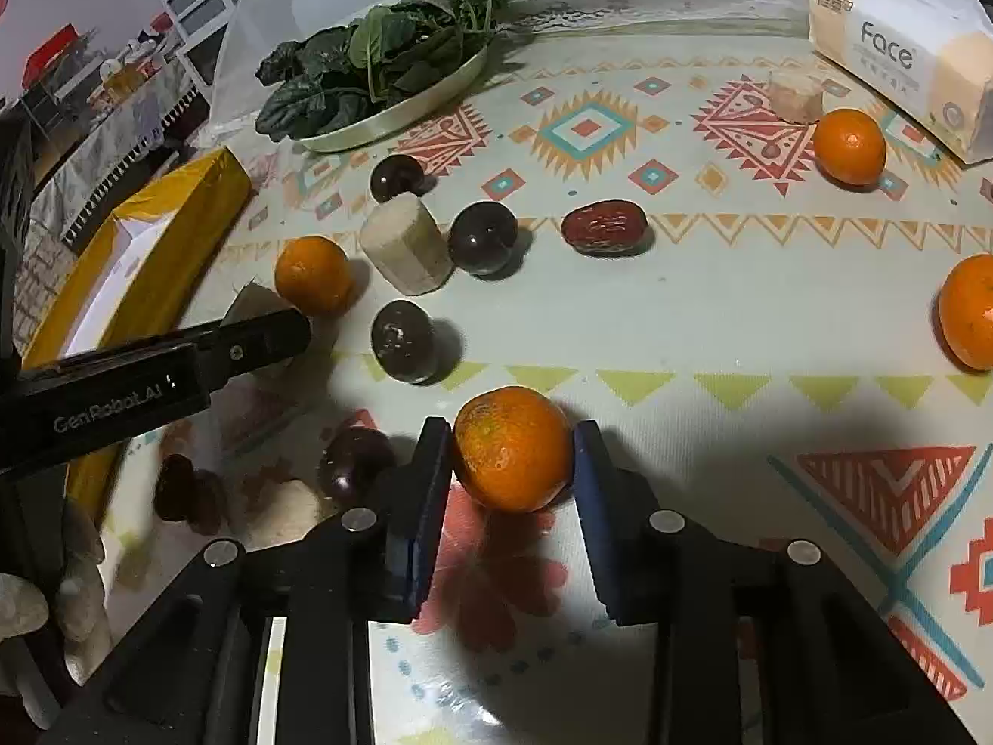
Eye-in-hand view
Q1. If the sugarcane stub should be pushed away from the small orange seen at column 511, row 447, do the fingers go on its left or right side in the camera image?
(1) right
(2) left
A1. 2

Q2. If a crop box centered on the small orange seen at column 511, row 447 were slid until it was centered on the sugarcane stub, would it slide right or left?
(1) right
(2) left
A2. 1

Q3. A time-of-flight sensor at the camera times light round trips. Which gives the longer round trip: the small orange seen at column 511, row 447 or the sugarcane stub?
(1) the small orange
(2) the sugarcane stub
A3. 2

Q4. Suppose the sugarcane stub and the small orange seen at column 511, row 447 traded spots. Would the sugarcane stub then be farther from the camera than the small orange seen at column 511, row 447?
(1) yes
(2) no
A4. 2

